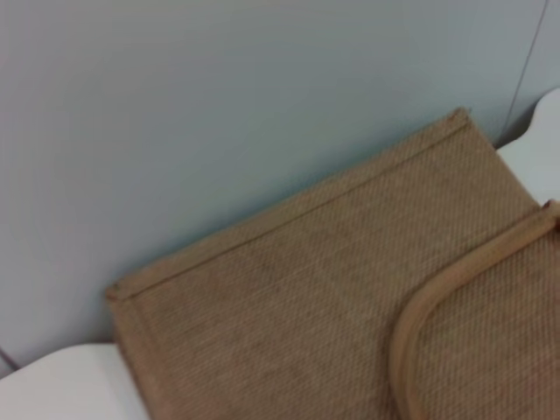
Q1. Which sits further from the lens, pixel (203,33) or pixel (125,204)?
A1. pixel (125,204)

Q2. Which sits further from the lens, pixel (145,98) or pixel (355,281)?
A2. pixel (355,281)

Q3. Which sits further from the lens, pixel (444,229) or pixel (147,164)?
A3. pixel (444,229)

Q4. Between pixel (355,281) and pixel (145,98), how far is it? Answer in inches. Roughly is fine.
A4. 6

